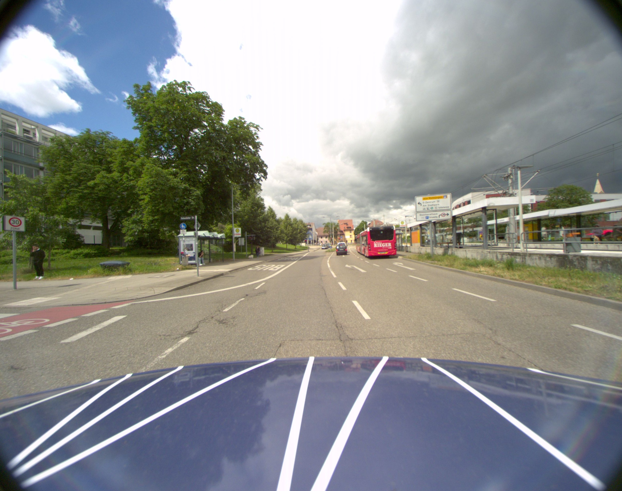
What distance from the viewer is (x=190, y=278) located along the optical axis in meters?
11.7

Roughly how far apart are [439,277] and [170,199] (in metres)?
20.5

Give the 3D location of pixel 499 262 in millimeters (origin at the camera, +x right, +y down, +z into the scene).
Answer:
(9710, 750, 11298)

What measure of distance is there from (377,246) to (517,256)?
10.3 metres

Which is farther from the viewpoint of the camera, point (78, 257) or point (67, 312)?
point (78, 257)

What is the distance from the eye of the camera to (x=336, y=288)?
354 inches

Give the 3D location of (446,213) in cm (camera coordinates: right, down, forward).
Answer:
(981, -252, 1590)

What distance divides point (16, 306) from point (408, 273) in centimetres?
1547

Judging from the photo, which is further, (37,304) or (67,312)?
(37,304)

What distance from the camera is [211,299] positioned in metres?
7.67

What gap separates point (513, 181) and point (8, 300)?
97.1ft

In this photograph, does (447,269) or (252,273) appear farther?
(252,273)

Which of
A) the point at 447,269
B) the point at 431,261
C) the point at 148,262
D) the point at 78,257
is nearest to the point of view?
the point at 447,269

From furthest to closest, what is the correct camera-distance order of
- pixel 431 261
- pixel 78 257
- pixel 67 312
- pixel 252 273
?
pixel 78 257 > pixel 431 261 > pixel 252 273 > pixel 67 312

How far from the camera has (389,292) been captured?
7.63 m

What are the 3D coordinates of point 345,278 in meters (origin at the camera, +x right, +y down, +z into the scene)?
(1.72, 1.61, 11.39)

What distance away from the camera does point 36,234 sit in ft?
43.6

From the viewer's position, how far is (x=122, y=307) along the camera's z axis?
675 cm

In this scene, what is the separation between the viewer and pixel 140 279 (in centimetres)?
1151

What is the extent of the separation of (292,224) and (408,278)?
43875mm

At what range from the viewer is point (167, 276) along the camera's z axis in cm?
1238

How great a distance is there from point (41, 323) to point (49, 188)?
27.6 m

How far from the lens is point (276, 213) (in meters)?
43.6
